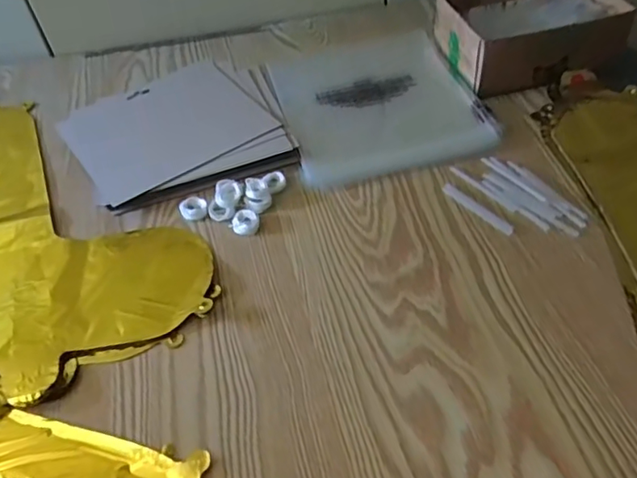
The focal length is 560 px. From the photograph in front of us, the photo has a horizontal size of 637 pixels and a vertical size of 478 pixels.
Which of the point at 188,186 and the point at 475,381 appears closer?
the point at 475,381

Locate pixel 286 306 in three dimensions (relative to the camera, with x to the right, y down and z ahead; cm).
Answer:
(-2.7, 5.6, 46.4)

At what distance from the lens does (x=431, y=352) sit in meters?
0.426

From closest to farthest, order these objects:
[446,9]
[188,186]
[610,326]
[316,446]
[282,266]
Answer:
[316,446] → [610,326] → [282,266] → [188,186] → [446,9]

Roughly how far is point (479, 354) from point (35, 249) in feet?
1.322

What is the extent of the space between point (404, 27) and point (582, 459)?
0.572 metres

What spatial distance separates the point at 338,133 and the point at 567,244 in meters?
0.258

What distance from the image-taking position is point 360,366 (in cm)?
42.2

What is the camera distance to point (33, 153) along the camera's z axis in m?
0.626

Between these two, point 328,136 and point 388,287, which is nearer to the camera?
point 388,287

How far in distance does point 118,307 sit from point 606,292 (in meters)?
0.401

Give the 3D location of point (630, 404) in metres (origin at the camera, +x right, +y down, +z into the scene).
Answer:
(0.219, 0.117, 0.389)

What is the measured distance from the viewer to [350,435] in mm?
387

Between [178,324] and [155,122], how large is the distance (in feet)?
0.900

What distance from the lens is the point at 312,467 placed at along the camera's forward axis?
14.72 inches

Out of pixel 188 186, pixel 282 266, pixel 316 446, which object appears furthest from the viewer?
pixel 188 186

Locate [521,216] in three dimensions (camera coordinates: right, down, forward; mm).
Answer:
(187, -21, 512)

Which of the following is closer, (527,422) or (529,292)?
(527,422)

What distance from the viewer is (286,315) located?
0.459 m

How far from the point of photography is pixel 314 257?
0.497 m

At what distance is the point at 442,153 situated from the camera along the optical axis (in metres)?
0.576

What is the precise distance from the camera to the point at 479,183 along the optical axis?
54.6 cm

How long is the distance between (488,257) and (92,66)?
57.0cm
